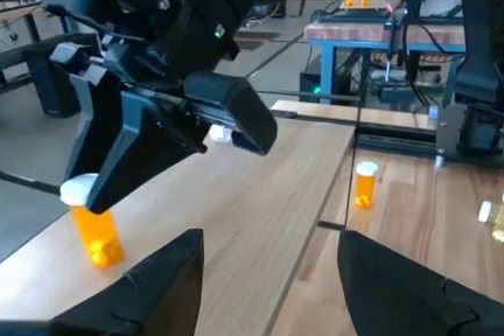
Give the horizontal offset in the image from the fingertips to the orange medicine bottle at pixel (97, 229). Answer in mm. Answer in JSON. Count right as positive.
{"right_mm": -110}

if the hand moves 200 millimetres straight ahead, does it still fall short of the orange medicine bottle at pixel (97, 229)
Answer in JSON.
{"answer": false}

